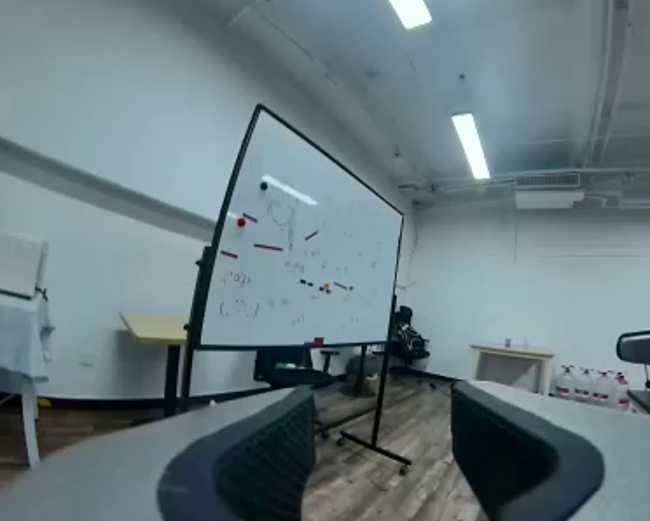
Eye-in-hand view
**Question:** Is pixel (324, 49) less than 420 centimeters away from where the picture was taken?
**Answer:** Yes.

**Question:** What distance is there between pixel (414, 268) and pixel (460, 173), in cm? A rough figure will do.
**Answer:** 195 centimeters.

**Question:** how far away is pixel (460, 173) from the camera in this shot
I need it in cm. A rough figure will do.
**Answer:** 393 centimeters.

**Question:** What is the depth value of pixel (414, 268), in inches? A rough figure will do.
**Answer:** 191 inches.

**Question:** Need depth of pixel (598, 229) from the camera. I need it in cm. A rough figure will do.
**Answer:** 282 centimeters.

